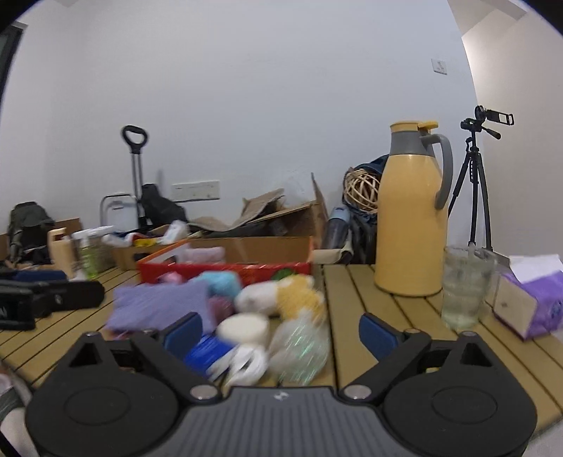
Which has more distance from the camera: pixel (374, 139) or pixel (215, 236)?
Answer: pixel (374, 139)
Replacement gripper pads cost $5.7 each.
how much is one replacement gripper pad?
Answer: One replacement gripper pad costs $5.7.
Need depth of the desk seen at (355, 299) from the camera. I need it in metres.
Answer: 0.430
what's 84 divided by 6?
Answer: 84 divided by 6 is 14.
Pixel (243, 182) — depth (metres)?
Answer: 1.175
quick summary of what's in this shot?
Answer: A slatted wooden table cluttered with a yellow-tan jug, a clear glass, a purple cloth, a red-sided box and other small items, with black gripper parts in the foreground and a tripod behind.
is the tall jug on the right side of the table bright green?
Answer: No, it's yellow-tan.
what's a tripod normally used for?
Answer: Holding a camera steady
